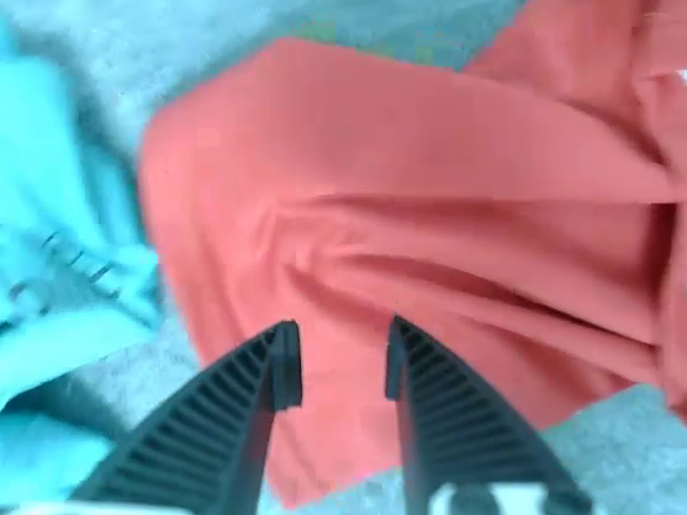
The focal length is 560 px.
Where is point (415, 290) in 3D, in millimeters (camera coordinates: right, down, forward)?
(25, 11, 198)

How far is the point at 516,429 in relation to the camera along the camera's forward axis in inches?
3.73

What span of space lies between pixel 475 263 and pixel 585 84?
0.213 feet

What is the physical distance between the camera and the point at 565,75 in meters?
0.173

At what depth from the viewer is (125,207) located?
191 millimetres

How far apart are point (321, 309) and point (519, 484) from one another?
11.9 cm

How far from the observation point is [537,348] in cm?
20.5

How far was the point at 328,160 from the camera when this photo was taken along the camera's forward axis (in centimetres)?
17.9

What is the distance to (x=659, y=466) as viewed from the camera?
0.241 metres

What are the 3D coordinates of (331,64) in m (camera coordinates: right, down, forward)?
(-0.004, -0.061, 0.174)

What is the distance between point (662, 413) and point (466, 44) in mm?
164

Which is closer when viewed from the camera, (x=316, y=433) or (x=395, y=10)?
(x=395, y=10)

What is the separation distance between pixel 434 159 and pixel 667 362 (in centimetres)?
11.3

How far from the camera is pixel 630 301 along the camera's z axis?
0.200m

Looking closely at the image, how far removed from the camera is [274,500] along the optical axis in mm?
249

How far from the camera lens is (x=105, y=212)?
18.9 centimetres

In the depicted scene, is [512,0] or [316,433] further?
[316,433]

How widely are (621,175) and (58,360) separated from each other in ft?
0.644

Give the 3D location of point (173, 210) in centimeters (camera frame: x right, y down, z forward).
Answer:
(-5.7, -1.6, 18.7)

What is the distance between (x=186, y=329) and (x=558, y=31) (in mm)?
159
